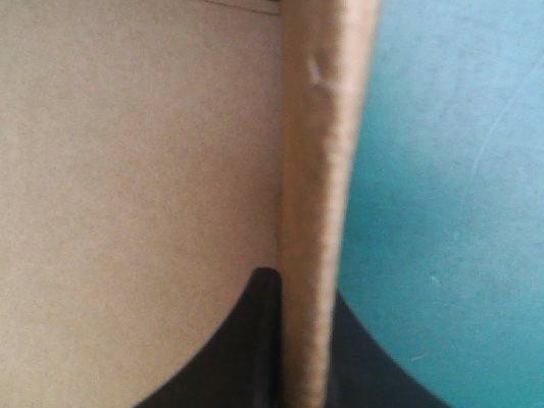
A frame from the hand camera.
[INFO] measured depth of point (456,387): 17 cm
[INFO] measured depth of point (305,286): 11 cm
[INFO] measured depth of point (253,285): 11 cm
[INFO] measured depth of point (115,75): 15 cm
